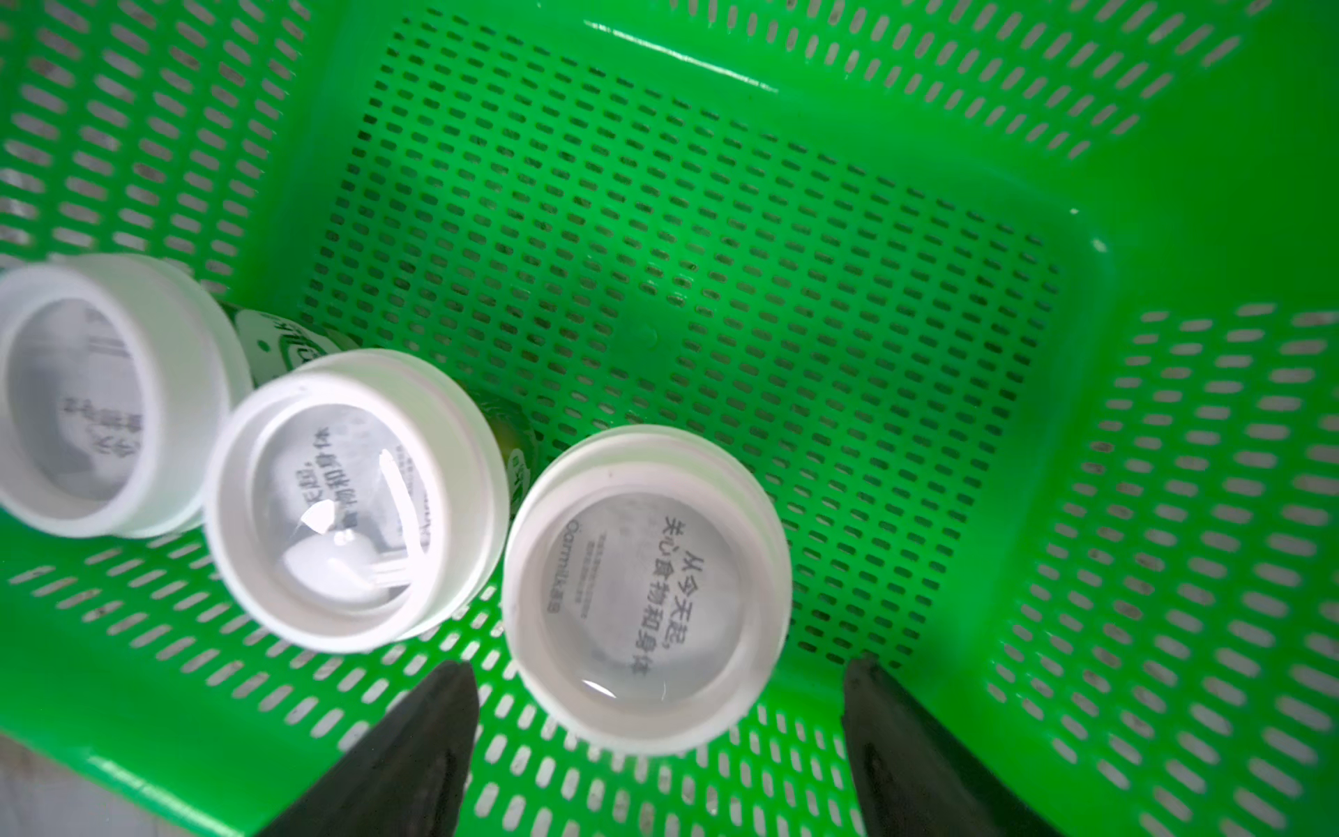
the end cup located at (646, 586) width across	7 cm
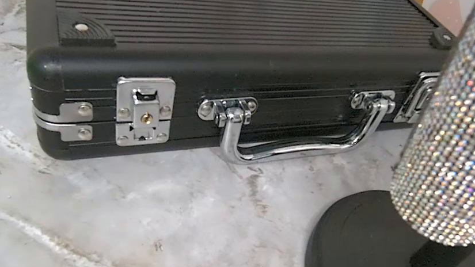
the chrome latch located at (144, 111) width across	3 cm
